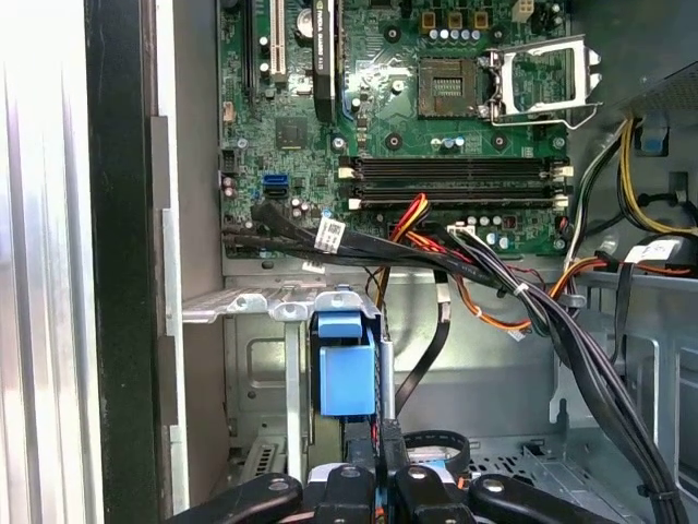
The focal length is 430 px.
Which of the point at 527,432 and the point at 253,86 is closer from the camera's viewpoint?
the point at 253,86

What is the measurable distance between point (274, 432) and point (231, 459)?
0.111 ft

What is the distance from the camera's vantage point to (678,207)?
32.1 cm

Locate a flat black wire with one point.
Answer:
(435, 349)

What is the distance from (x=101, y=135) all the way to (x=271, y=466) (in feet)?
0.719

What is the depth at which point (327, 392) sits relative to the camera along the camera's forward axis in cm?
16.4

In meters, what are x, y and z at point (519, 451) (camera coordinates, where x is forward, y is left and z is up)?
(0.324, -0.130, -0.139)

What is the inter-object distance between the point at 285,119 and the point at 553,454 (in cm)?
31.3

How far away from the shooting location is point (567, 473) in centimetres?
29.5

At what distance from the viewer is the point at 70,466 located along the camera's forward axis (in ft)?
1.044

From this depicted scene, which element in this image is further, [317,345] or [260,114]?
[260,114]

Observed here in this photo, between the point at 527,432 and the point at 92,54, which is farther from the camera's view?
the point at 527,432

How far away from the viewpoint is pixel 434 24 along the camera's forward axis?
295mm

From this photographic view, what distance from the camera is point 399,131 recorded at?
0.993 feet

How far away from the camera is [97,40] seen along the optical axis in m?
0.140

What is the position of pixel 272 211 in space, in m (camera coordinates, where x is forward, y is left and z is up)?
(0.249, 0.043, 0.032)

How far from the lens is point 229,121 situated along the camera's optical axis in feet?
0.966

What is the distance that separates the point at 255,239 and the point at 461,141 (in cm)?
15.6
